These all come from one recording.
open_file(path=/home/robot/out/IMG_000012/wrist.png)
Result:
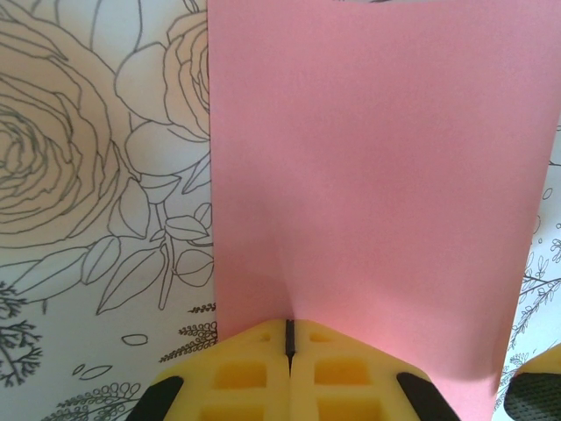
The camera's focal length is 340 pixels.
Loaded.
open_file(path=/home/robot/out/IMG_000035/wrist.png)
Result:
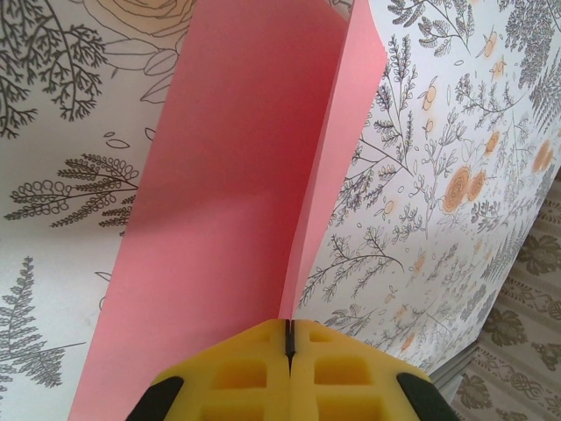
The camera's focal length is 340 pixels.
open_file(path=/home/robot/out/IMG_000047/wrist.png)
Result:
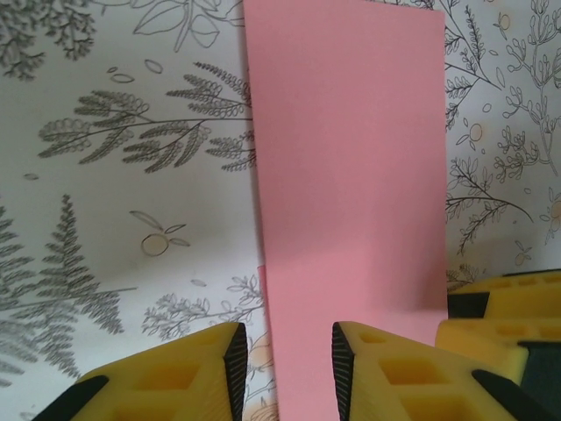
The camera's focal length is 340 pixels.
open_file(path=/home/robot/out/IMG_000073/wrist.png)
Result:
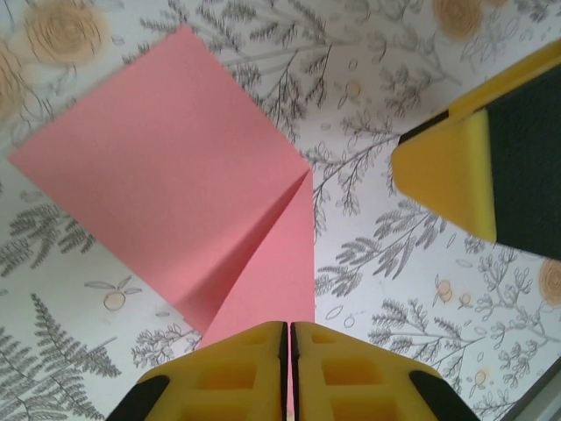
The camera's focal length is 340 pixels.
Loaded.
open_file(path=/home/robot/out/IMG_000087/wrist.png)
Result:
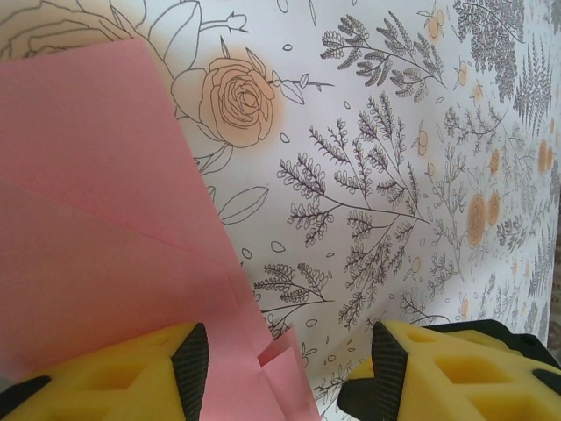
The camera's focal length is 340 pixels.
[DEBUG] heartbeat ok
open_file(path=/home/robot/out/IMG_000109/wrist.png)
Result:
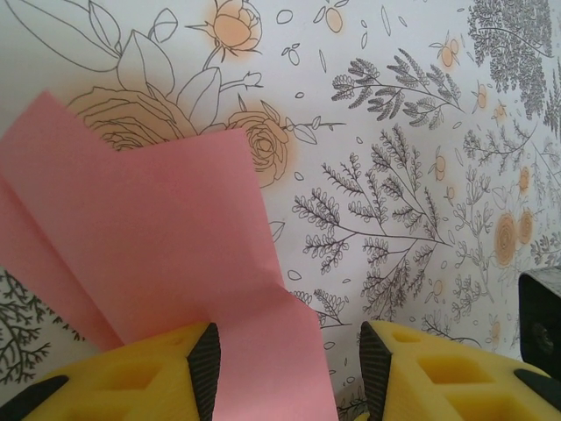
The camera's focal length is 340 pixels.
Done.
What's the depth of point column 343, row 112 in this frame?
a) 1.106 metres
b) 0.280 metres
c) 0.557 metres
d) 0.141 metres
d

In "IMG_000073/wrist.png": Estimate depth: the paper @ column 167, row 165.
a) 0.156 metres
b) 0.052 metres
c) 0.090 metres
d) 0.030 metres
a

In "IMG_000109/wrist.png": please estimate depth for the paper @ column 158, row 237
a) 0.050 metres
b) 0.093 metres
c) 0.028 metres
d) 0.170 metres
b

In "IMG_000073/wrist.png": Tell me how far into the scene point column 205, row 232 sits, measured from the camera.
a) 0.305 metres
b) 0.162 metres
b

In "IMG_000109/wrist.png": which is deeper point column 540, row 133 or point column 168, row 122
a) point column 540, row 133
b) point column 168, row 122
a

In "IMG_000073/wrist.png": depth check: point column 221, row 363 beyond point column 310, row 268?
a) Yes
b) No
b

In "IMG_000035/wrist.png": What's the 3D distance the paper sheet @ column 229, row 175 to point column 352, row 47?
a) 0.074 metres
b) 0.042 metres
a

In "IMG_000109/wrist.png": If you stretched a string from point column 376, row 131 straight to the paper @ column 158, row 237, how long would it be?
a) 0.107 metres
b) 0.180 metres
a

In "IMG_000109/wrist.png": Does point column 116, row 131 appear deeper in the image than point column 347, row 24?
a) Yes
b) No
b

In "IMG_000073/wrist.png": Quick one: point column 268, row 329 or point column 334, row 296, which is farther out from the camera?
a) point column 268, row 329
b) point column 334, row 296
b

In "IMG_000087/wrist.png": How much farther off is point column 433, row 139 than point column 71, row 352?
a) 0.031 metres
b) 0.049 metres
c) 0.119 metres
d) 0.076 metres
c

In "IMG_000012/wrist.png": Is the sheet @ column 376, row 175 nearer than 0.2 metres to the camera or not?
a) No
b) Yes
b

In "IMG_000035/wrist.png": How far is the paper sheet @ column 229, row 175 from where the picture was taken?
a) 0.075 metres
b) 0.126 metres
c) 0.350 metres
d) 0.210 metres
b

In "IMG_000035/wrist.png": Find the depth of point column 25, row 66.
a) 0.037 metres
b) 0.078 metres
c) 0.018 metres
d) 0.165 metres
b

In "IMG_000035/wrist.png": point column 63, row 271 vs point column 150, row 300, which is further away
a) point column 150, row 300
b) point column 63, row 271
a

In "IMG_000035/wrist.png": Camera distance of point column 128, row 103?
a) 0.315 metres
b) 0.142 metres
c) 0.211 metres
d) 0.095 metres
d

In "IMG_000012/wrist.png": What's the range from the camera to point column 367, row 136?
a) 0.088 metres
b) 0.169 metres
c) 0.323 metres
a

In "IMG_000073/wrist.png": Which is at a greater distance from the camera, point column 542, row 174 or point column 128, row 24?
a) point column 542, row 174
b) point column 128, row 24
b

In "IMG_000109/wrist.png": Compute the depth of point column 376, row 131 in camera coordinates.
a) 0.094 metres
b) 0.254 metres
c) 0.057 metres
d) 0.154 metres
d

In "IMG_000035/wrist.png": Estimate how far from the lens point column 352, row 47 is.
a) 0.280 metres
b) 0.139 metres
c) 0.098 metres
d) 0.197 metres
b

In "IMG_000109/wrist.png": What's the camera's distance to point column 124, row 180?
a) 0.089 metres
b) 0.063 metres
a

